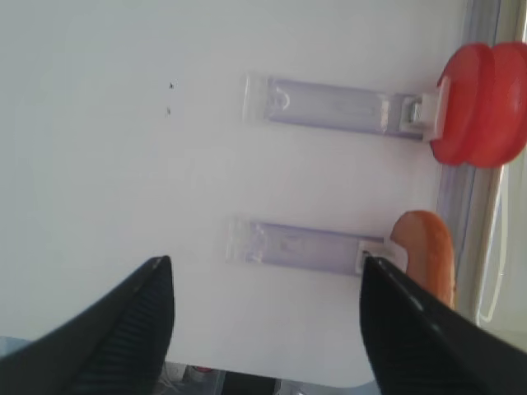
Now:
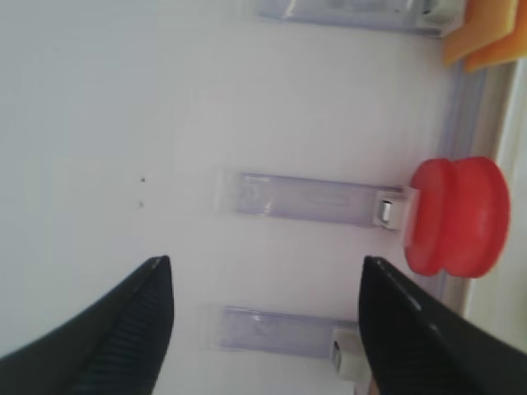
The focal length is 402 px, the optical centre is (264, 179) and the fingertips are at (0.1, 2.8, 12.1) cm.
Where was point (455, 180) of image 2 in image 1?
[491, 64]
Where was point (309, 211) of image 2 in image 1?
[336, 121]
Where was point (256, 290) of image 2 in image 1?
[282, 203]
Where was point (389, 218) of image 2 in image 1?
[418, 117]
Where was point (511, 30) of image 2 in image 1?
out of view
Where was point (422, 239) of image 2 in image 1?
[452, 131]
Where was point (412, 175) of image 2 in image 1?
[444, 67]
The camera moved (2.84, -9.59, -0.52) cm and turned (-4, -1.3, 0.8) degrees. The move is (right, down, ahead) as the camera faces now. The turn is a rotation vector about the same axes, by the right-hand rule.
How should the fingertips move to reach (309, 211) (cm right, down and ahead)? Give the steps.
Same point in image 1: (336, 121)
Lens distortion: small
Without the rotation = (336, 121) rotated by (4, 1.3, -0.8) degrees = (345, 91)
Disparity in y = 91 − 211 = -120 px
Pixels from centre = 91 − 179 = -88 px
Depth = (focal length × move down − pixels from centre × move ahead) ÷ disparity = (402 × (-9.59) − (-88) × (-0.52)) ÷ (-120) = (-3855.18 − 45.76) ÷ (-120) = -3900.94 ÷ (-120) = 32.5 cm
Right of the camera = (x − centre x) × depth ÷ focal length = (309 − 264) × 32.5 ÷ 402 = 3.6 cm
Down from the camera = (y − centre y) × depth ÷ focal length = (211 − 179) × 32.5 ÷ 402 = 2.6 cm
From the fingertips = (right, down, depth) − fingertips = (3.6, 2.6, 32.5) − (0.1, 2.8, 12.1) = (3.5, -0.2, 20.4) cm
Is that point where the fingertips would close? no
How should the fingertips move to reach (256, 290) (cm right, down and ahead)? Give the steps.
Same point in image 1: (282, 203)
Lens distortion: small
Without the rotation = (282, 203) rotated by (4, 1.3, -0.8) degrees = (291, 175)
Disparity in y = 175 − 290 = -115 px
Pixels from centre = 175 − 179 = -4 px
Depth = (focal length × move down − pixels from centre × move ahead) ÷ disparity = (402 × (-9.59) − (-4) × (-0.52)) ÷ (-115) = (-3855.18 − 2.08) ÷ (-115) = -3857.26 ÷ (-115) = 33.5 cm
Right of the camera = (x − centre x) × depth ÷ focal length = (256 − 264) × 33.5 ÷ 402 = -0.7 cm
Down from the camera = (y − centre y) × depth ÷ focal length = (290 − 179) × 33.5 ÷ 402 = 9.2 cm
From the fingertips = (right, down, depth) − fingertips = (-0.7, 9.2, 33.5) − (0.1, 2.8, 12.1) = (-0.8, 6.4, 21.4) cm
Is that point where the fingertips would close? no
